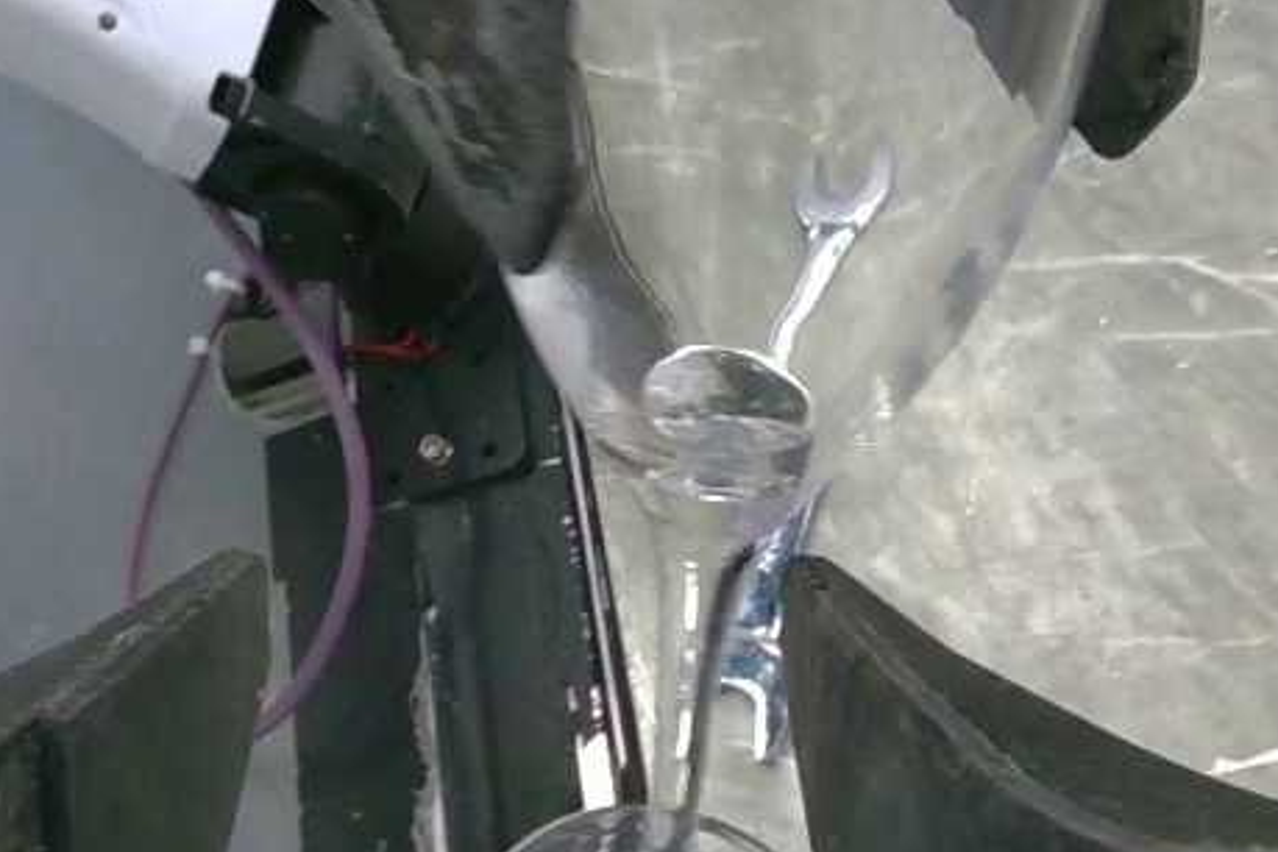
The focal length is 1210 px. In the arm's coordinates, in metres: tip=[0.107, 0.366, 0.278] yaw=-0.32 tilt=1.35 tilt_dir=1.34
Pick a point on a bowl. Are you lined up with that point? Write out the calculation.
Bowl: pixel (870, 18)
Where the gripper would land if lowered vertically: (840, 850)
Error right in the picture ≈ 0.053 m
Error up in the picture ≈ 0.013 m
Picture right, in the arm's axes = (cos(yaw), sin(yaw)) = (cos(-0.32), sin(-0.32)) = (0.949, -0.315)
Picture up, in the arm's axes = (-sin(yaw), cos(yaw)) = (0.315, 0.949)
Move = error right × picture right + error up × picture up = 0.053 × (0.949, -0.315) + 0.013 × (0.315, 0.949) = (0.054, -0.004) m
Target = tip + move = (0.107, 0.366) + (0.054, -0.004) = (0.161, 0.362) m
Length of the move = √(0.054² + (-0.004)²) = 0.054 m
Lined up (within 0.02 m)? 0.054 ≥ 0.02, so no
